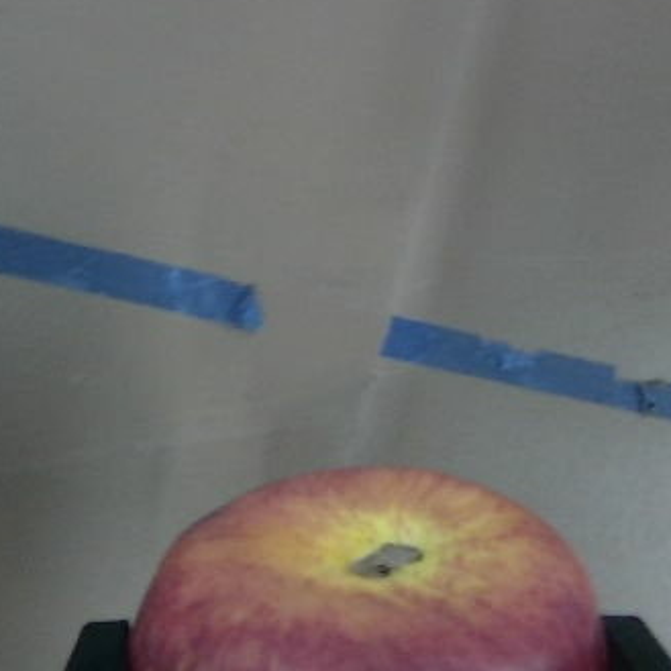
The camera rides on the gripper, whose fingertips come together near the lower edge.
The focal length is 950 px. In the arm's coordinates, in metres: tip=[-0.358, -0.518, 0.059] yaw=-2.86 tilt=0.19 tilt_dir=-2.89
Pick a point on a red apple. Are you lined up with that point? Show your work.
Red apple: pixel (364, 633)
Spot straight below the gripper: (288, 528)
Gap right in the image ≈ -0.008 m, after correcting for the viewing angle (in raw pixels, the point is right of the landing spot)
Gap up in the image ≈ 0.022 m, after correcting for the viewing angle (in raw pixels, the point is below the landing spot)
Image right, in the arm's axes = (cos(yaw), sin(yaw)) = (cos(-2.86), sin(-2.86)) = (-0.961, -0.278)
Image up, in the arm's axes = (-sin(yaw), cos(yaw)) = (0.278, -0.961)
Move = gap right × image right + gap up × image up = -0.008 × (-0.961, -0.278) + 0.022 × (0.278, -0.961) = (0.014, -0.019) m
Goal = tip + move = (-0.358, -0.518) + (0.014, -0.019) = (-0.344, -0.537) m
Length of the move = √(0.014² + (-0.019)²) = 0.024 m
Lined up (within 0.02 m)? 0.024 ≥ 0.02, so no
